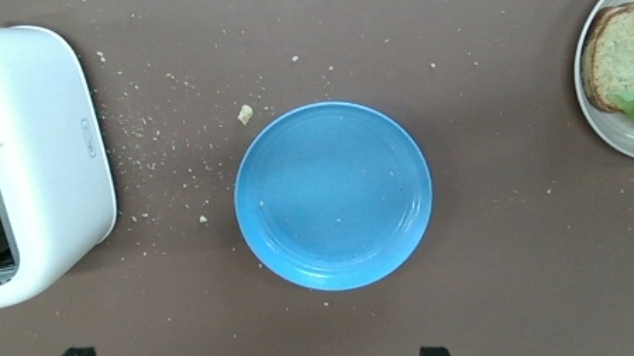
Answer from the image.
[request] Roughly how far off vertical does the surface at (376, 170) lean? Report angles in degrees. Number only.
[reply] 84
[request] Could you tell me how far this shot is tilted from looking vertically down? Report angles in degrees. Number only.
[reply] 15
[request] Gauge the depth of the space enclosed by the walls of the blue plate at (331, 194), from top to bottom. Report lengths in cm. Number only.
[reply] 1.6
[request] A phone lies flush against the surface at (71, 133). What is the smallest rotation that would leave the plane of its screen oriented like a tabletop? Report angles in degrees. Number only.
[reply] 89
